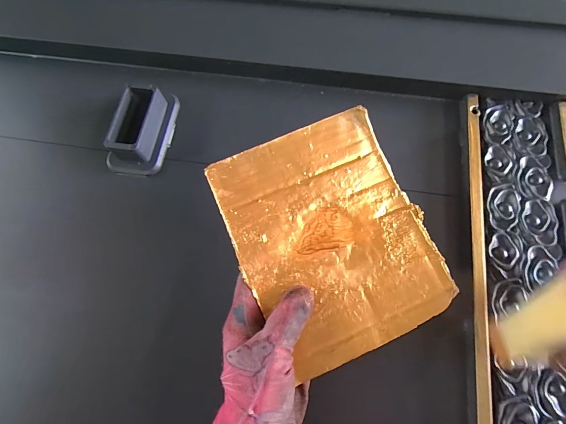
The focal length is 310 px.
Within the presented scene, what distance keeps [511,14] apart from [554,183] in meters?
0.179

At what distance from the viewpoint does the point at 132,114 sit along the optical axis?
32.7 cm

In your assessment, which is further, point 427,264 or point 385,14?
point 385,14

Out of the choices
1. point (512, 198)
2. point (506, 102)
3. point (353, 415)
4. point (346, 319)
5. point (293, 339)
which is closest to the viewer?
point (293, 339)

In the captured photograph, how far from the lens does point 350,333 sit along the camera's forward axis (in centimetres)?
22.7

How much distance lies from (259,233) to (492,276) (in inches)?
8.06

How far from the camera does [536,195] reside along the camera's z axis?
0.287 metres

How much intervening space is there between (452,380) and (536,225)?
156 millimetres

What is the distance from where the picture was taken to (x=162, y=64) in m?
0.362

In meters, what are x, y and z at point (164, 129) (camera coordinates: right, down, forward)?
(-0.125, -0.087, 0.329)

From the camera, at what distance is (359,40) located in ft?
1.169

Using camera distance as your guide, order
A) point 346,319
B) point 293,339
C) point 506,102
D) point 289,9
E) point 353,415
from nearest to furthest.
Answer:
point 293,339 → point 346,319 → point 353,415 → point 506,102 → point 289,9

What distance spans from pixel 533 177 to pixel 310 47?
27.1cm

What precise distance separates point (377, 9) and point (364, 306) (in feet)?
1.044

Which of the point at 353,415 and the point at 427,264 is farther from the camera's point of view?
the point at 353,415

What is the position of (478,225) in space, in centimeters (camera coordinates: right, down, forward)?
(17.4, 1.2, 27.7)

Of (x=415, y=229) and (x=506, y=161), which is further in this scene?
(x=506, y=161)

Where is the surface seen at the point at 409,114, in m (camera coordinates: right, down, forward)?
(0.135, -0.104, 0.333)

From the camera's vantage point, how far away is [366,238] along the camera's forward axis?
0.240 m

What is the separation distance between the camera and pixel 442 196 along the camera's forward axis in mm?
303

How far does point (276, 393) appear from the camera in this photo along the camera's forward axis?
190 millimetres

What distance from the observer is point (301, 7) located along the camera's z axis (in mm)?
352

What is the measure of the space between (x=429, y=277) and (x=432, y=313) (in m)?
0.026
